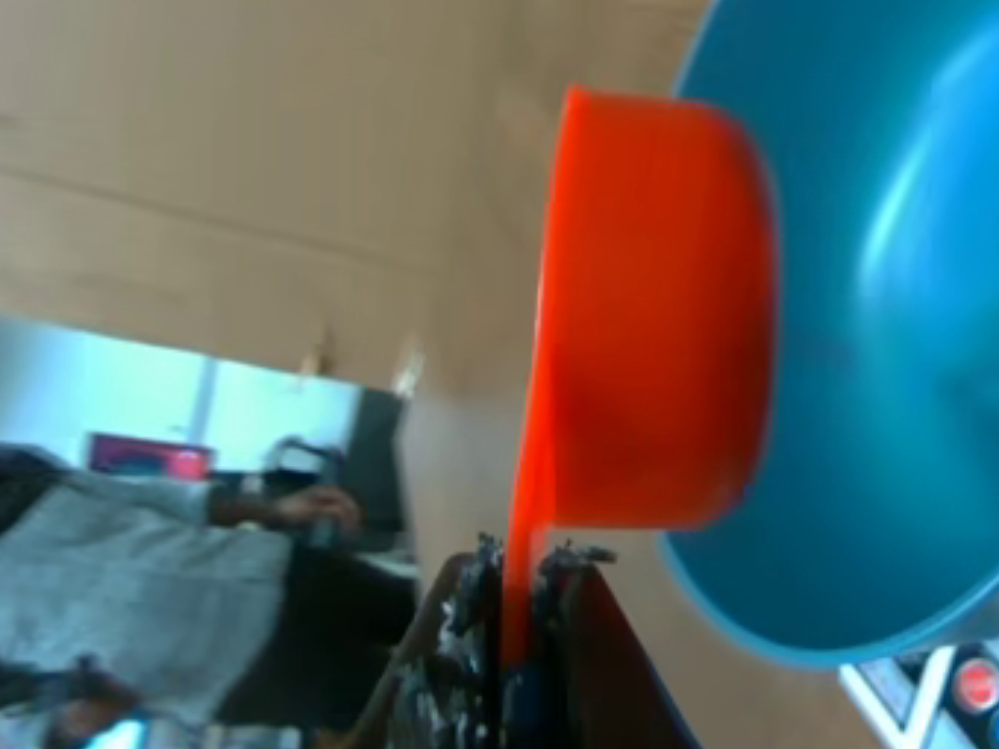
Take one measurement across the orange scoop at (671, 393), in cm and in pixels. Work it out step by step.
Actual size: about 2.9 cm
Opposite edges: (532, 377), (766, 405)
Size in pixels = sqrt((766 - 532)^2 + (405 - 377)^2) = 236 px
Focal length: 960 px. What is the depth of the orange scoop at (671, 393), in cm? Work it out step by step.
Depth = focal length * actual size / size in pixels = 960 * 2.9 / 236 = 11.8 cm
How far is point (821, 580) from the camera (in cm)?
19.7
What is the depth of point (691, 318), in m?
0.110
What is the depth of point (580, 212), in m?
0.111
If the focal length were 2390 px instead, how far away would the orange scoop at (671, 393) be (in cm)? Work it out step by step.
Depth = focal length * actual size / size in pixels = 2390 * 2.9 / 236 = 29.4 cm
